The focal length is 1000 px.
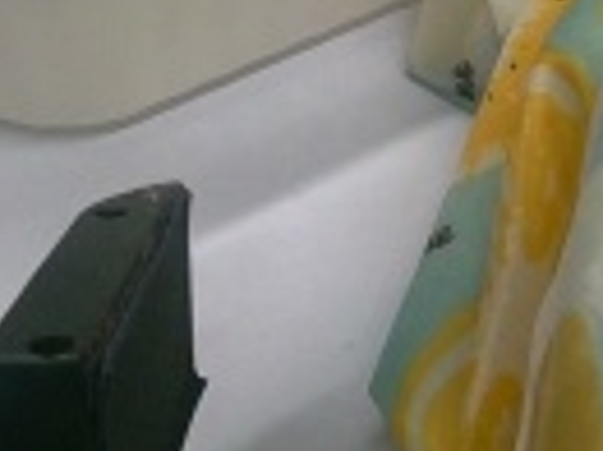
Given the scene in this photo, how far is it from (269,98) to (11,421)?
0.293ft

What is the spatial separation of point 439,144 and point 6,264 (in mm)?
61

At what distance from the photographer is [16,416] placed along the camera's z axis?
0.064 meters

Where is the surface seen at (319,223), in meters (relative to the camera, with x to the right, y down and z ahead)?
(0.003, 0.000, 0.134)

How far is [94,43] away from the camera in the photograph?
127 millimetres

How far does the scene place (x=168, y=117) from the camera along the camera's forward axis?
0.145 meters

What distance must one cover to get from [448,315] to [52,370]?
1.91 inches

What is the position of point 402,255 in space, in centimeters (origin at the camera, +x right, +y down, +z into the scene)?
(1.3, 0.4, 13.0)

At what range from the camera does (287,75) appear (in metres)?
0.149

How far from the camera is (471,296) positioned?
101 millimetres

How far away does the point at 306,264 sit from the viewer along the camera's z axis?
13.0 cm

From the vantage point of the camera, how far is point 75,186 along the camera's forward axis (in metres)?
0.137

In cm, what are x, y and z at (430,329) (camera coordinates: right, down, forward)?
(1.3, 1.1, 10.3)

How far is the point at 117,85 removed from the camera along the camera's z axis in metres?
0.135

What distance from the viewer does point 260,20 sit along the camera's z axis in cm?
14.0
